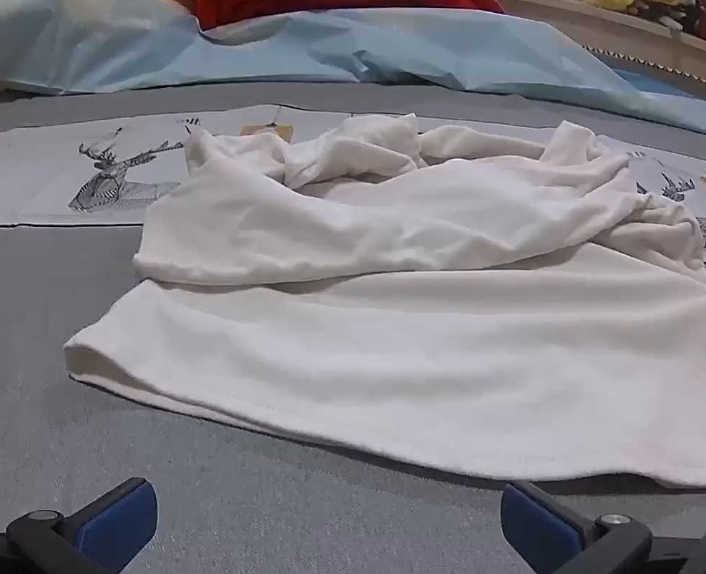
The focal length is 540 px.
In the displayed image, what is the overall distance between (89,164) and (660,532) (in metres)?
0.637

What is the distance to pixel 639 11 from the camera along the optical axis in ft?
4.260

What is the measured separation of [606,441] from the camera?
26.4 cm

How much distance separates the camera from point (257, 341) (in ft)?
1.036

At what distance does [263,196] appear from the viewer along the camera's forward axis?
0.384m

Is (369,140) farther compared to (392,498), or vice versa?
(369,140)

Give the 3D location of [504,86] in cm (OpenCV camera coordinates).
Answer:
(24.9, -33.5, 81.9)

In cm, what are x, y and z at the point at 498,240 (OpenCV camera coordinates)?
(10.9, -3.7, 39.2)

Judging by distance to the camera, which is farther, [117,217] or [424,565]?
[117,217]

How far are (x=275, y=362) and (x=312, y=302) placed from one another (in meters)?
0.063

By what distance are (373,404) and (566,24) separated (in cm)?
143.1

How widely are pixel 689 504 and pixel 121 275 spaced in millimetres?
410

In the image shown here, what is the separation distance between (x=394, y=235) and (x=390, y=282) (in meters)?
0.040

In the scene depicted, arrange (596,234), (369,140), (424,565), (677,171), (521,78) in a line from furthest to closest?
(521,78)
(677,171)
(369,140)
(596,234)
(424,565)

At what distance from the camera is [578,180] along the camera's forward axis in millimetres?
498

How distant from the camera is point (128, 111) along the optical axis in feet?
2.373

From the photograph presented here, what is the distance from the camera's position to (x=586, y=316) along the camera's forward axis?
0.346 m

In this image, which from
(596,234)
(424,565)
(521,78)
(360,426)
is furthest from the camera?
(521,78)

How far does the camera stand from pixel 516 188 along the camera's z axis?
1.438 feet

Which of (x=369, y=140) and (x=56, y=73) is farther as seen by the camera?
(x=56, y=73)

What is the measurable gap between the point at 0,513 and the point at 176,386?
124 mm

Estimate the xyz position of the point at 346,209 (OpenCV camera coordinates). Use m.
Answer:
(-0.005, -0.057, 0.389)

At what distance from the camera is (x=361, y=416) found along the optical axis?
0.901 ft
